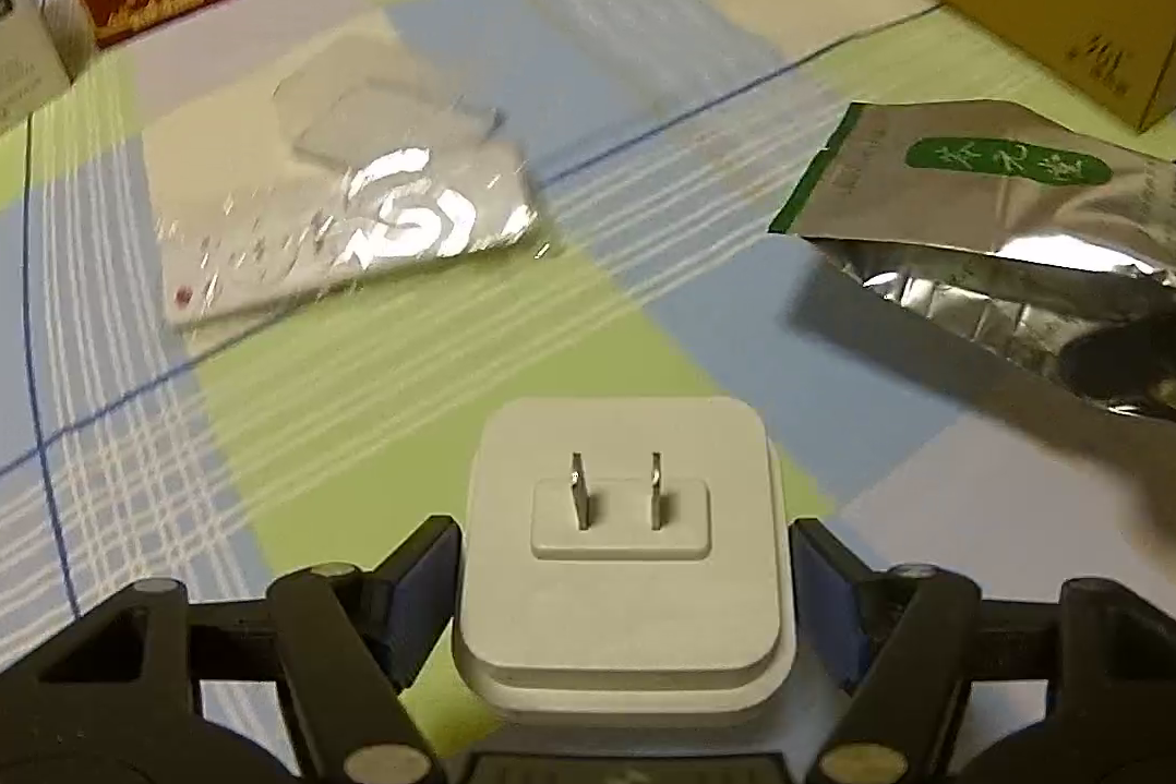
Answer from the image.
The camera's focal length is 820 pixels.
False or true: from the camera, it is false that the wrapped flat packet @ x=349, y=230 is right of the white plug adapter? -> true
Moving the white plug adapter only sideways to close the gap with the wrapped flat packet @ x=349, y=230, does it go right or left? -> left
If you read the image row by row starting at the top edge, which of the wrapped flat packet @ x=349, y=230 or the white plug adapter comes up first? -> the wrapped flat packet
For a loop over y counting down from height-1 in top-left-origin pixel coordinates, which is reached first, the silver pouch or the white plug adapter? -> the white plug adapter
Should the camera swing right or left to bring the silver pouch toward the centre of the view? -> right
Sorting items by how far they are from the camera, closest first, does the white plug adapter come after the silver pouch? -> no
